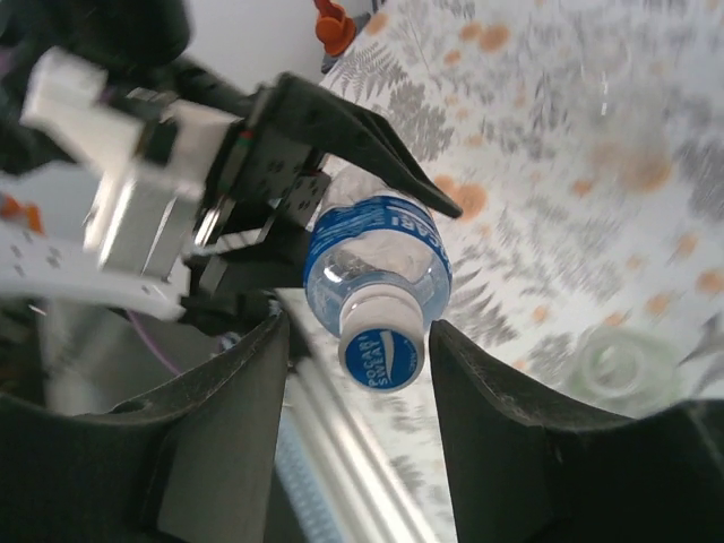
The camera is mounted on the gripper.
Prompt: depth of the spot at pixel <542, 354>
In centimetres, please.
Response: 41.3 centimetres

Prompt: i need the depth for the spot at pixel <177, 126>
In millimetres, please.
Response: 145 millimetres

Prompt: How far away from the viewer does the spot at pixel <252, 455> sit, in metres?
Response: 0.100 metres

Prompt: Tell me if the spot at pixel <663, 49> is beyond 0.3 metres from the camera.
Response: yes

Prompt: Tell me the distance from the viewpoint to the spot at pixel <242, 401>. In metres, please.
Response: 0.092 metres

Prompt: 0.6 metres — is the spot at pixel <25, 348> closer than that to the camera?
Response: no

